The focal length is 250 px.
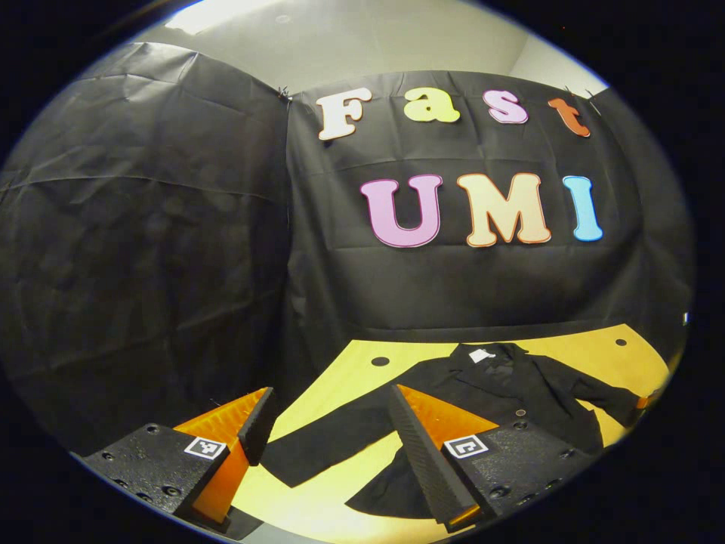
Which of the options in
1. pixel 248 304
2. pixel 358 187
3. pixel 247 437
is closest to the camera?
pixel 247 437

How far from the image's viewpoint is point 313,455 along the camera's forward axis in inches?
10.73

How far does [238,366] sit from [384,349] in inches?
17.44

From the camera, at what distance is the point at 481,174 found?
28.04 inches

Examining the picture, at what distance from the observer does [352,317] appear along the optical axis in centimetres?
96.4

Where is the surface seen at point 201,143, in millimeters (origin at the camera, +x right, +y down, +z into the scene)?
(-439, -422, 465)

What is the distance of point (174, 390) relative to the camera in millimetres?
359

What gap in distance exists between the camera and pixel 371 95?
0.77 m

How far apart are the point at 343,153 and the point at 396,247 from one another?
0.48 metres

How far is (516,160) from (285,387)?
1.34 m

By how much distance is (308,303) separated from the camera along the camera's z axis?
970 mm

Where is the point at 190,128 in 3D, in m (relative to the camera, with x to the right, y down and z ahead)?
(-0.458, -0.465, 0.414)

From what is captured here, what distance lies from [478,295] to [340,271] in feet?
1.75

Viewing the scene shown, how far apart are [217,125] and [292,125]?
1.562ft

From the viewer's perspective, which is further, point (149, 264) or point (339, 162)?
point (339, 162)

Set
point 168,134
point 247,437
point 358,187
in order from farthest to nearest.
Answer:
point 358,187, point 168,134, point 247,437

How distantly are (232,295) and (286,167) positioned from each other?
676 mm

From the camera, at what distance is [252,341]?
0.68 m

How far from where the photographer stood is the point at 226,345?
1.855 ft

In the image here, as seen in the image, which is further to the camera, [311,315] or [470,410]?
[311,315]

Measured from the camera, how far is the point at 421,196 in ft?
2.61

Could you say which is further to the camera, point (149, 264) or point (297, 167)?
point (297, 167)

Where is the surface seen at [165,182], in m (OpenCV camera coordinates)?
(-0.454, -0.247, 0.382)
